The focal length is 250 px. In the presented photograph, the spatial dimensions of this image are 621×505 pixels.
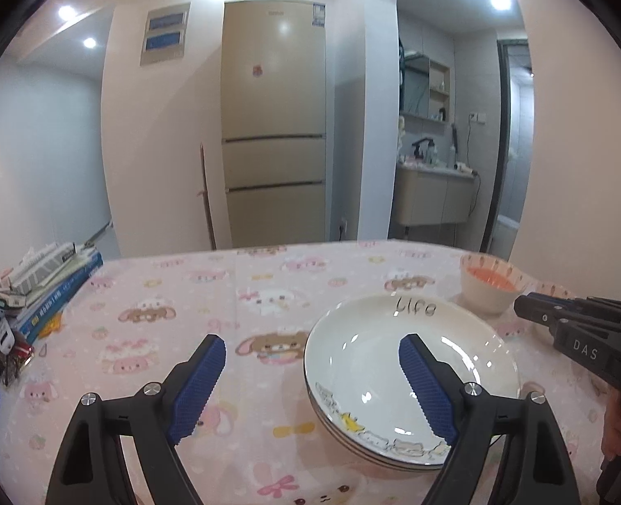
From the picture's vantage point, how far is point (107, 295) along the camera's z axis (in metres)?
0.335

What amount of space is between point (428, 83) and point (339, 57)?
2.755 ft

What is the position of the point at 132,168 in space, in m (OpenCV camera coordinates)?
(-1.214, -0.596, 1.345)

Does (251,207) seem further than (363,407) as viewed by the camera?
Yes

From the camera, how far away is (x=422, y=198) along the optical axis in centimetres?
160.1

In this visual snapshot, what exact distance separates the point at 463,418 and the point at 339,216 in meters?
1.803

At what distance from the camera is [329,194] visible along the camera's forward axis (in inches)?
74.32

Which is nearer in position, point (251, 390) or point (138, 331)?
point (251, 390)

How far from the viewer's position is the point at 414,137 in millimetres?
1858

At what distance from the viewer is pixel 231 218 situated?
1238 millimetres

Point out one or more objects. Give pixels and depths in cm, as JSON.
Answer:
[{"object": "bathroom vanity", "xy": [436, 200], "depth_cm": 165.3}, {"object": "pink tablecloth", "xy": [231, 303], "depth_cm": 34.1}, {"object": "fridge", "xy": [274, 135], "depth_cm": 112.9}]

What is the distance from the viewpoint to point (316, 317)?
12.46 inches

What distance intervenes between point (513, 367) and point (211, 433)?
281 mm

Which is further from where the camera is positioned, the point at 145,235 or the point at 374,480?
the point at 145,235

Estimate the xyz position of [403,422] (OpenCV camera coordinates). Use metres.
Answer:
(0.080, 0.144, 0.169)

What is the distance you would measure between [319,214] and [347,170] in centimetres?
45.3

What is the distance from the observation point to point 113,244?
245.6cm
